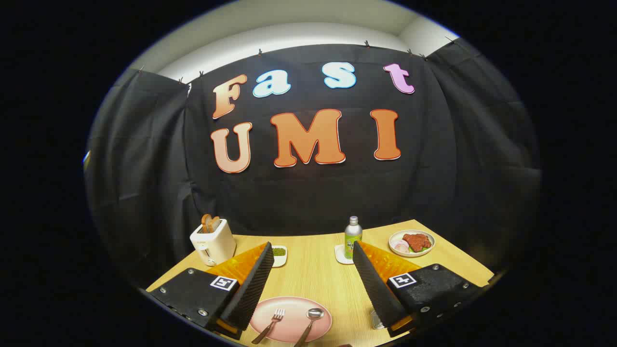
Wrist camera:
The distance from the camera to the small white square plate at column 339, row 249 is 55.0 centimetres.
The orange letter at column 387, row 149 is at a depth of 71.0 centimetres.
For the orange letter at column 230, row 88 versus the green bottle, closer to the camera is the green bottle.
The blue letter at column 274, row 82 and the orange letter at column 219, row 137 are 46.8 centimetres apart.
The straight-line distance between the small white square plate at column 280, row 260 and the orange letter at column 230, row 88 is 104.9 centimetres.
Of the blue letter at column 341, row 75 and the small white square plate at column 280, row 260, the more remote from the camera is the blue letter.
